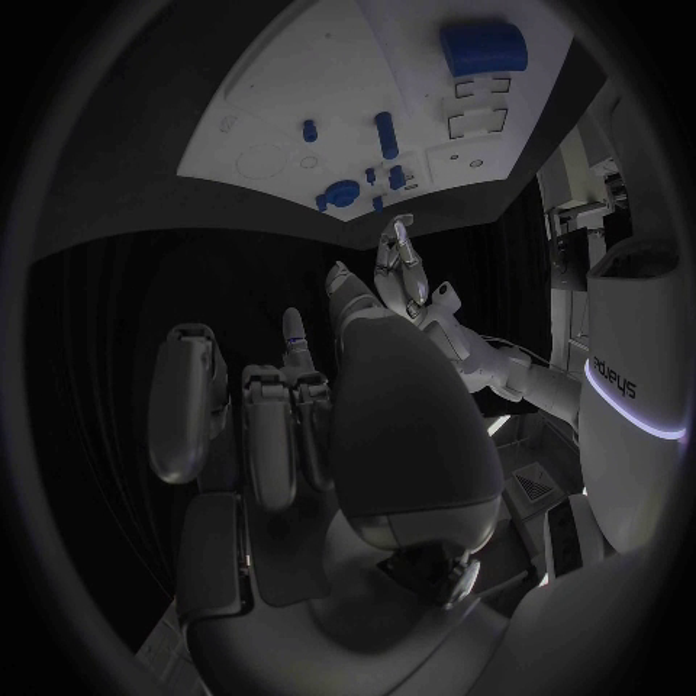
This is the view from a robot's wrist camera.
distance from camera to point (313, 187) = 279 mm
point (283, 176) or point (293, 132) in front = Point (293, 132)
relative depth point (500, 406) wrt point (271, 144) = 944 mm
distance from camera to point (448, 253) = 1023 mm
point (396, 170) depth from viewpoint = 237 mm
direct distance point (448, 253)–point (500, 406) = 949 mm
